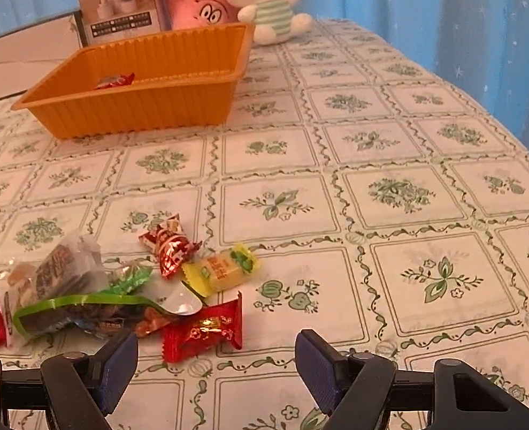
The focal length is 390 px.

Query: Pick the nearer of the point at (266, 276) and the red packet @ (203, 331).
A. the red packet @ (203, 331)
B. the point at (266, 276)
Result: A
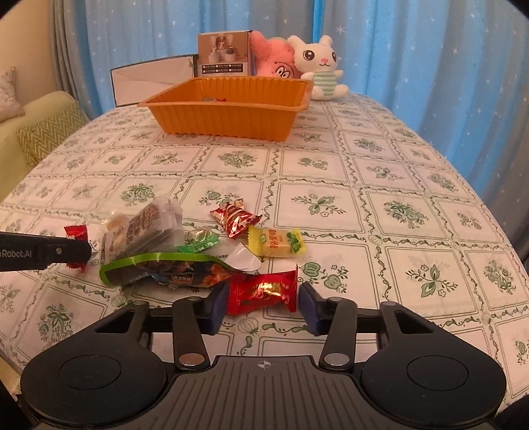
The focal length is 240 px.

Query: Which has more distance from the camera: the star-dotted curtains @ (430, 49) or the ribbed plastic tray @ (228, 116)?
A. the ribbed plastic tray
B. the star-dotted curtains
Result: B
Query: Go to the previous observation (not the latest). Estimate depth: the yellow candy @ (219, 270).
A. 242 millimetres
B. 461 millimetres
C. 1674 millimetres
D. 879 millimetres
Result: A
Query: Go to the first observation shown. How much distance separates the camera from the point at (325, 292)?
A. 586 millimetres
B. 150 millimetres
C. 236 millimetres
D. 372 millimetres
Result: C
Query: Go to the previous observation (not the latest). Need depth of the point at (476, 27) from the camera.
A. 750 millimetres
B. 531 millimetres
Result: A
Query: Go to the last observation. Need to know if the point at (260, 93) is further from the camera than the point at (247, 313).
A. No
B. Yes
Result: B
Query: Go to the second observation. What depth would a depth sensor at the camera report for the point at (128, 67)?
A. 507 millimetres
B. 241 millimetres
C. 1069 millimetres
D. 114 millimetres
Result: A
